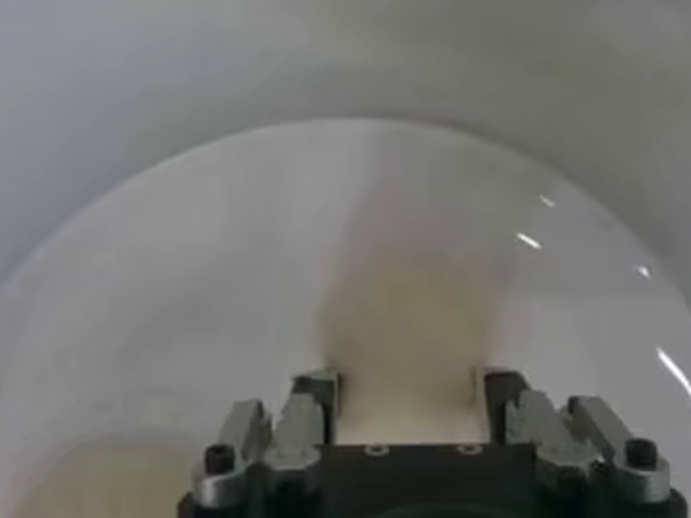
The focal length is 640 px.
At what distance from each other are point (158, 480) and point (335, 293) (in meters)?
0.096

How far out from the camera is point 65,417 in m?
0.240

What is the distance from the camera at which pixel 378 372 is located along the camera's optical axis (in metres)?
0.254

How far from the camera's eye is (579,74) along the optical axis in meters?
0.262

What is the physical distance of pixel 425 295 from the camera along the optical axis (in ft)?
0.831

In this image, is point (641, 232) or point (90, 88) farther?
point (641, 232)

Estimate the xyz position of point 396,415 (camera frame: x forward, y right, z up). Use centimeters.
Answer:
(26.2, 2.1, -6.3)

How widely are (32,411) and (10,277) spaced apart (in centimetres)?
4.9

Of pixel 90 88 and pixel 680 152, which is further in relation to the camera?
pixel 680 152

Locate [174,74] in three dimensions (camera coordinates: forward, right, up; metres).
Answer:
(0.240, -0.064, 0.069)

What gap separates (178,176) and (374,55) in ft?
0.292

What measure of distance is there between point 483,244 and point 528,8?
0.099 metres

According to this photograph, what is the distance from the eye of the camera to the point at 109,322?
239 mm

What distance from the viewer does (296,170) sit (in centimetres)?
24.0

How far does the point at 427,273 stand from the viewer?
9.94 inches

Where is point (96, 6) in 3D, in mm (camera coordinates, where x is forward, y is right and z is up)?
(235, -91, 92)

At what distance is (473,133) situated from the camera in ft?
0.843

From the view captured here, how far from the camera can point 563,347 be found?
26.3 cm

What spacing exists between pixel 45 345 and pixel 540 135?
0.207 meters

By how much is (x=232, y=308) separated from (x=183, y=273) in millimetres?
22
